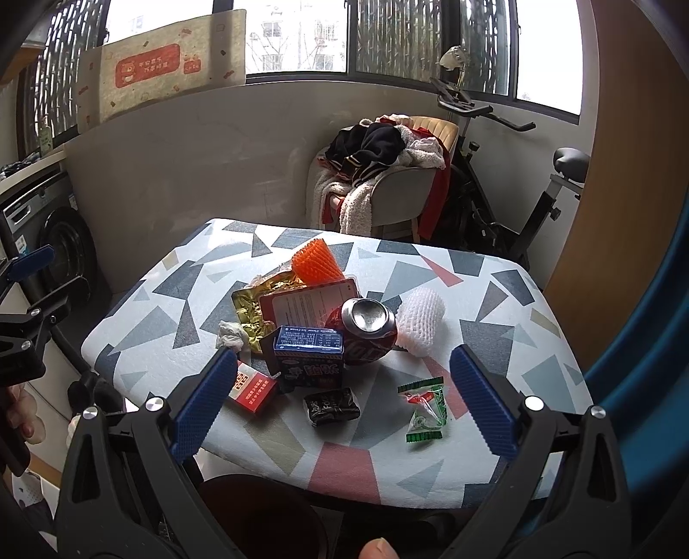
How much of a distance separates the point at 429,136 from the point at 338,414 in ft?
3.404

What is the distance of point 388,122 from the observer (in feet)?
3.286

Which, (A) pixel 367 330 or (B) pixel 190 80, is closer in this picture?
(A) pixel 367 330

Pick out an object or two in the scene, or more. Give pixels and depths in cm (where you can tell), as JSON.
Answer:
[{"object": "exercise bike", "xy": [571, 165]}, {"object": "green candy wrapper", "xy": [424, 409], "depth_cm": 28.5}, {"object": "red soda can", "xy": [366, 331], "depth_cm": 30.6}, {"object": "blue carton", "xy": [308, 355], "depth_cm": 30.4}, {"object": "black wrapper", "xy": [332, 406], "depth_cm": 29.1}, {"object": "washing machine", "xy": [52, 232]}]

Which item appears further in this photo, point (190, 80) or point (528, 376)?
point (190, 80)

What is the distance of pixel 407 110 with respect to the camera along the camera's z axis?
1311 millimetres

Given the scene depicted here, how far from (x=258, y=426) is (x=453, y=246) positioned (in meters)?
1.258

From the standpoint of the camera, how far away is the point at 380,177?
919 mm

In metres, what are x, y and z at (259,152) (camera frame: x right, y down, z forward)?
(-0.430, -0.619, 1.182)

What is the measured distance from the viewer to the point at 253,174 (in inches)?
48.83

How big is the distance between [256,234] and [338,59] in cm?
124.5

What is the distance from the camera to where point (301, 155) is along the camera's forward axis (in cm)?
127.3

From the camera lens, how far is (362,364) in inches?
14.78

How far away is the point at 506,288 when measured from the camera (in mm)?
530

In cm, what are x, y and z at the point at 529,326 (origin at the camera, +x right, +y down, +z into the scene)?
(36.7, 10.1, 42.7)

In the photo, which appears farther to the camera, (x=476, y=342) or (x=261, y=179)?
(x=261, y=179)

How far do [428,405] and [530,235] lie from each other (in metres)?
0.966

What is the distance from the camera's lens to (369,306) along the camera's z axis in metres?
0.330
